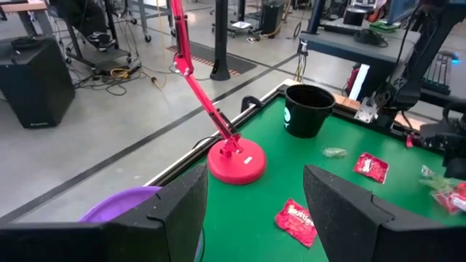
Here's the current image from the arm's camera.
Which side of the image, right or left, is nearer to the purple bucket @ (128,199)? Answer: Left.
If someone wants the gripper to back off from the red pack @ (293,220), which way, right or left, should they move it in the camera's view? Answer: Left.
